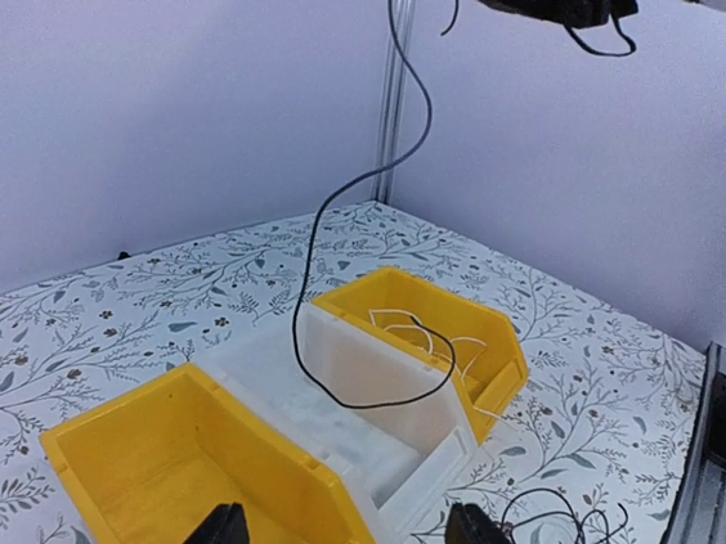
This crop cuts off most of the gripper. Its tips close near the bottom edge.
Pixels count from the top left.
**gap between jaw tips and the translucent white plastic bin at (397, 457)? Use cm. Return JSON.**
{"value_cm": 25.0}

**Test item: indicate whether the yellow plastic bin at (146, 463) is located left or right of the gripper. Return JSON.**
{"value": "left"}

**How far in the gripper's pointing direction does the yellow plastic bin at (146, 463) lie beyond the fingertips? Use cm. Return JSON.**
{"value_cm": 13.7}

